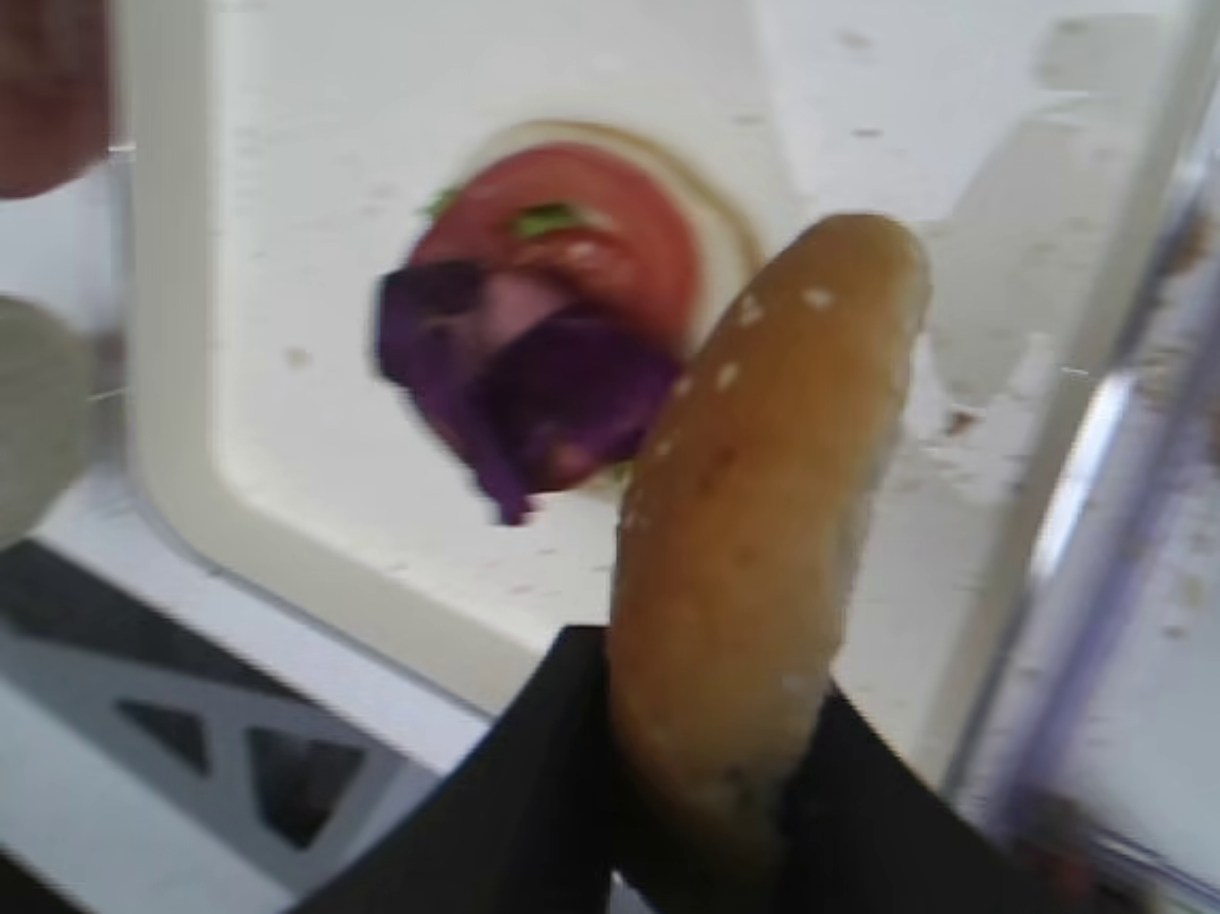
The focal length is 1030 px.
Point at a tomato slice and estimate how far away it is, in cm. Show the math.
Position in the image: (634, 262)
Opposite edges: (461, 191), (697, 268)
Span in the image = sqrt((697 - 461)^2 + (268 - 191)^2) = 248 px
Physical span: about 5.8 cm
Distance from the camera = focal length * physical span / span in the image = 1030 * 5.8 / 248 = 24.1 cm
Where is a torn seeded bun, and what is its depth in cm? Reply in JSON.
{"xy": [768, 449], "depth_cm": 8.4}
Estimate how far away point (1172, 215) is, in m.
0.209
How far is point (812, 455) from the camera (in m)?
0.084
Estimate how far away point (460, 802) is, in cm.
7.9
